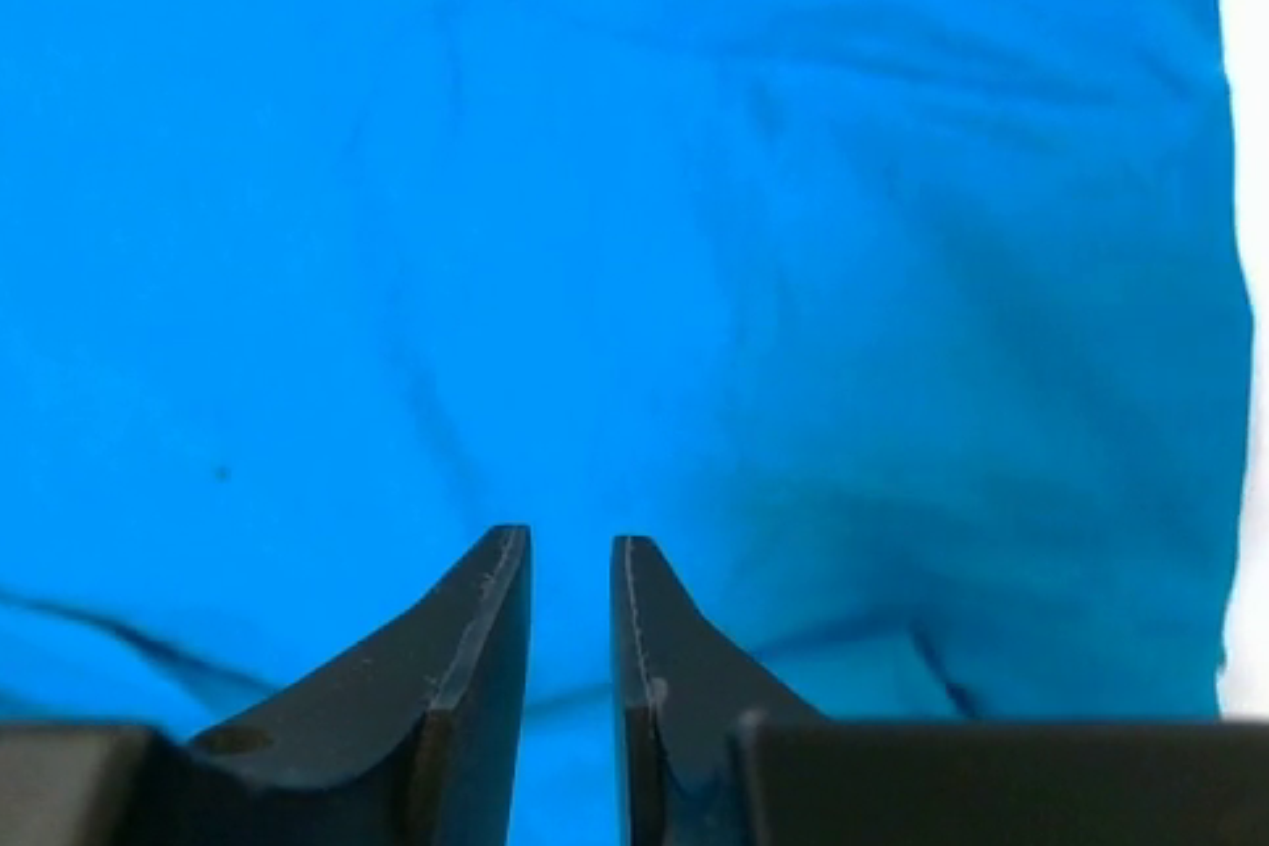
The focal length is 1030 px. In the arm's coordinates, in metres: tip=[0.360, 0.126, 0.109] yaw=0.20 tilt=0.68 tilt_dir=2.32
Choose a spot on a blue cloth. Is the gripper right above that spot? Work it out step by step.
Blue cloth: pixel (723, 179)
Going straight down, the gripper lands at: (748, 396)
Offset right in the image: about -0.007 m
Offset up in the image: about 0.047 m
Image right, in the arm's axes = (cos(yaw), sin(yaw)) = (cos(0.20), sin(0.20)) = (0.980, 0.199)
Image up, in the arm's axes = (-sin(yaw), cos(yaw)) = (-0.199, 0.980)
Move = offset right * image right + offset up * image up = -0.007 * (0.980, 0.199) + 0.047 * (-0.199, 0.980) = (-0.016, 0.045) m
New position = tip + move = (0.360, 0.126) + (-0.016, 0.045) = (0.344, 0.171) m
Distance to move = sqrt((-0.016)^2 + 0.045^2) = 0.048 m
Lined up (within 0.02 m)? 0.048 >= 0.02, so no
